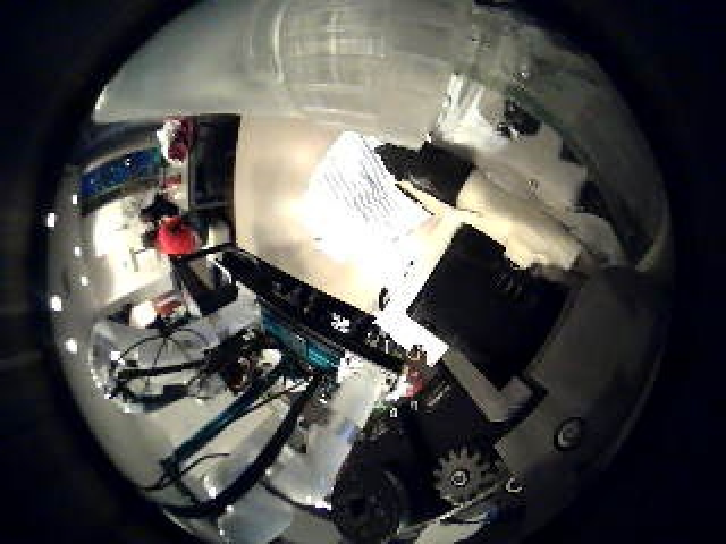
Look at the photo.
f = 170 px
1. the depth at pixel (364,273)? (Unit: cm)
Roughly 35.9 cm
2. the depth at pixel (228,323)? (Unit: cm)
Roughly 45.1 cm
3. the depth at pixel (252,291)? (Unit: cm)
Roughly 51.4 cm
